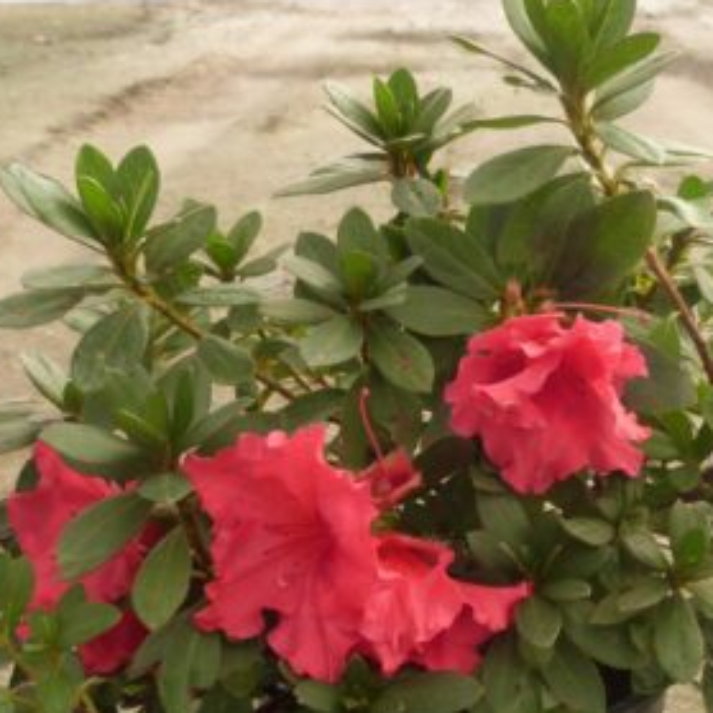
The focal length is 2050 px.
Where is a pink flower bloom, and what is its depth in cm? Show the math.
Position in the image: (287, 548)
Endpoints: (256, 435), (325, 681)
Apparent span = sqrt((325 - 256)^2 + (681 - 435)^2) = 255 px
True span ≈ 8.7 cm
Distance from the camera = focal length * true span / apparent span = 2050 * 8.7 / 255 = 69.9 cm
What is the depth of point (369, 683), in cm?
74.8
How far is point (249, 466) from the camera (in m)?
0.701
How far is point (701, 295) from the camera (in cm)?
85.3
